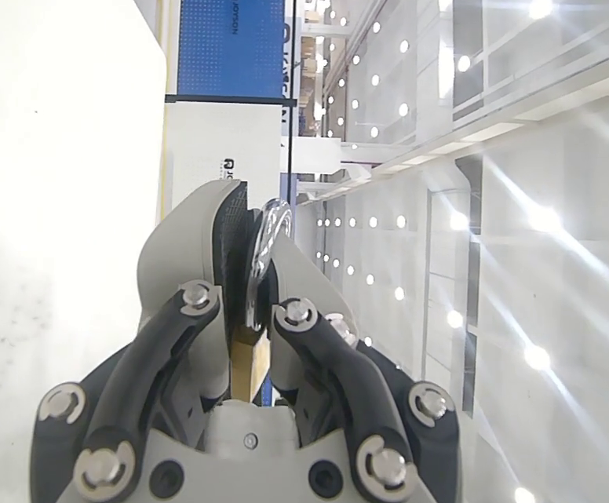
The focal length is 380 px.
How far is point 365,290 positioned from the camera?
6113 millimetres

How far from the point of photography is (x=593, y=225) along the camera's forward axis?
2.948m

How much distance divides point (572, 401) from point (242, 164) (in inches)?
124.54

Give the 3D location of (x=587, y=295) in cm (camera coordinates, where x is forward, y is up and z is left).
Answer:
(302.2, -32.7, -211.4)

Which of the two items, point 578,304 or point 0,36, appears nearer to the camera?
point 0,36

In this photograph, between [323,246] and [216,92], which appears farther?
[323,246]

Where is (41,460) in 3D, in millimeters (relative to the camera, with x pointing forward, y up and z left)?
(60, -36, 45)

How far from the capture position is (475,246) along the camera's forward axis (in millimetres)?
4182

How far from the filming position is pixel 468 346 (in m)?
4.345

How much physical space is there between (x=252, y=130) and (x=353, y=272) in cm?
388.2

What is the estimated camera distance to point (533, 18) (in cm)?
306.7

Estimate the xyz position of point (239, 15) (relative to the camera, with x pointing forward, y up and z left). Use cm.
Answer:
(279.9, 188.7, 50.3)

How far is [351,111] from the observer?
222.11 inches

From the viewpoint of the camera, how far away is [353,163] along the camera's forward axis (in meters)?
5.163

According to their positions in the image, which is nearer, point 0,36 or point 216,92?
point 0,36

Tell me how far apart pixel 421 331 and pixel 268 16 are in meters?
4.049

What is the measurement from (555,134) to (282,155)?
224.8cm

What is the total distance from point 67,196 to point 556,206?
12.148 ft

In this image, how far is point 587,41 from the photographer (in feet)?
8.811

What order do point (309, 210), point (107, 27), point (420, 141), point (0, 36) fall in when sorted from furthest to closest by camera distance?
1. point (309, 210)
2. point (420, 141)
3. point (107, 27)
4. point (0, 36)

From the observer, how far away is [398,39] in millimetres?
4713

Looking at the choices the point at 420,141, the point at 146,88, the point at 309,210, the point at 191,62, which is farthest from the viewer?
the point at 309,210

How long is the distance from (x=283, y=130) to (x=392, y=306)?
11.245ft
